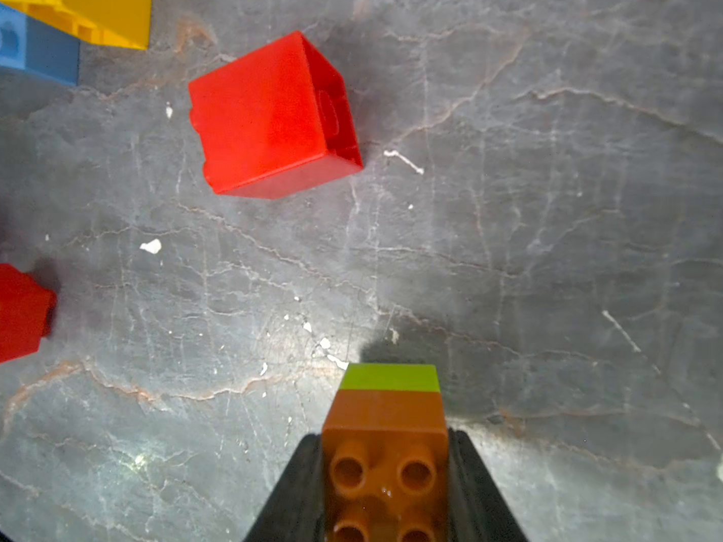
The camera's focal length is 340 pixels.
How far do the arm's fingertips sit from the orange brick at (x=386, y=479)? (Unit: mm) 13 mm
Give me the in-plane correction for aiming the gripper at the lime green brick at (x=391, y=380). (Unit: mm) right by 2 mm and up by 8 mm
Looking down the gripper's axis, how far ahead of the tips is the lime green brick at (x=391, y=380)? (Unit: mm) 17 mm
